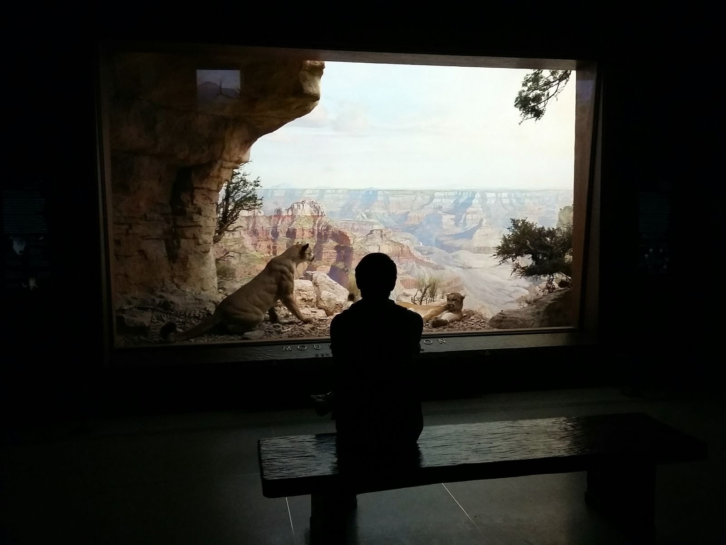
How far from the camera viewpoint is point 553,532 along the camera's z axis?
3.13 meters

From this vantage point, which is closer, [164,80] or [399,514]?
[399,514]

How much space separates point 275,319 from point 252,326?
261 mm

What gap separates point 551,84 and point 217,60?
3.19 m

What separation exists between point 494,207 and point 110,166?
3658mm

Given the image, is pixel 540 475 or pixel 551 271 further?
pixel 551 271

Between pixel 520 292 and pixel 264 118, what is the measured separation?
3096 millimetres

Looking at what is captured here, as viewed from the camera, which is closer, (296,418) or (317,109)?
(296,418)

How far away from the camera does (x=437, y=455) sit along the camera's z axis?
2.76m

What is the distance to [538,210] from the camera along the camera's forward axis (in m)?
6.37

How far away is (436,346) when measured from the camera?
5.50 metres

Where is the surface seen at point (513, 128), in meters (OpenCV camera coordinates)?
(1.52, -1.46, 6.32)

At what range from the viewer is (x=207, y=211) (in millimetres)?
5992

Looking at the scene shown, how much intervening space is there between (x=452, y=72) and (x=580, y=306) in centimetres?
256

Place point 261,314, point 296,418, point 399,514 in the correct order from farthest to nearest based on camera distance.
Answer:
point 261,314 > point 296,418 > point 399,514

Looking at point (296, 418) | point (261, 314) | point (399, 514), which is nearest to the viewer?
point (399, 514)

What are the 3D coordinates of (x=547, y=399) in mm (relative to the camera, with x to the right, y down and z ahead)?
(1596, 1095, 5383)

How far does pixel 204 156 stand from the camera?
6.04 m

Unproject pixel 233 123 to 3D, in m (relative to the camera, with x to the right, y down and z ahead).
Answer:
(-1.21, -1.39, 5.82)

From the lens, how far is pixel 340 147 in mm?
6082

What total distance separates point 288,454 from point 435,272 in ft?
12.8

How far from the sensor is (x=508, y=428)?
10.4 feet

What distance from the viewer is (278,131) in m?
5.96
